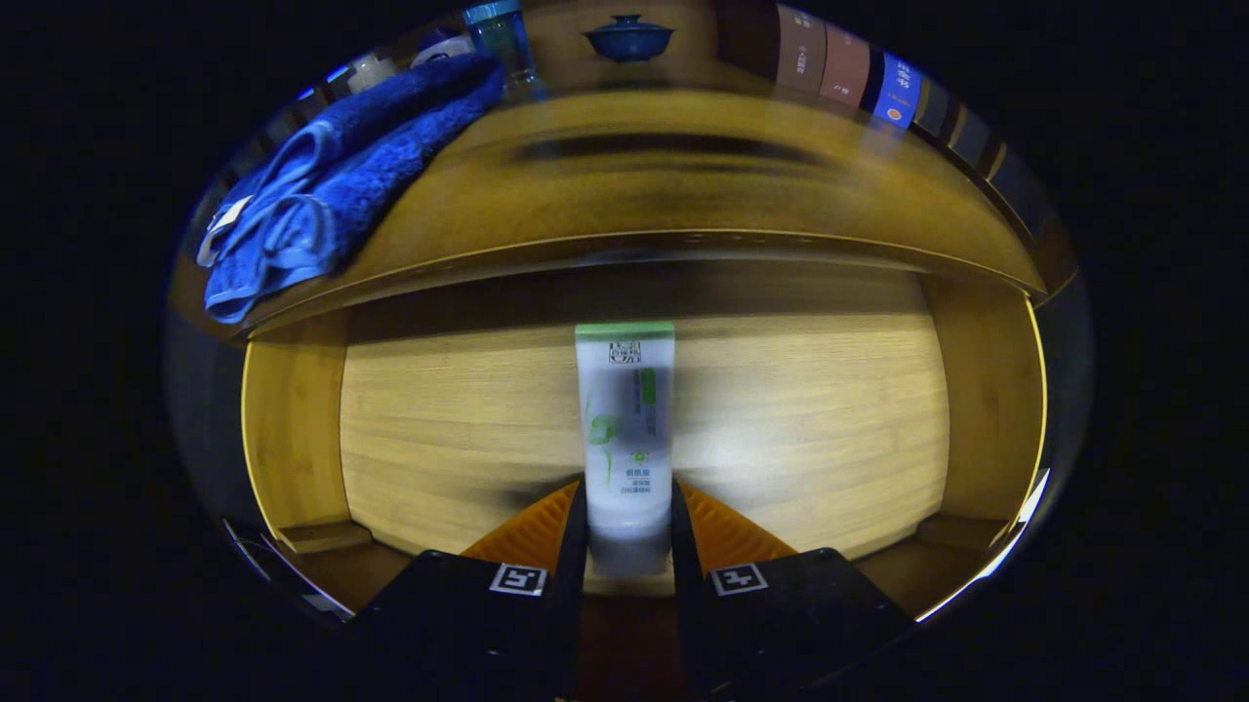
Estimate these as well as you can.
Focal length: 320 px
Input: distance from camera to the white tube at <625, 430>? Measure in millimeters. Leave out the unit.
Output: 117
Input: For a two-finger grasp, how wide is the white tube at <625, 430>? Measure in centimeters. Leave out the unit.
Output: 3.3
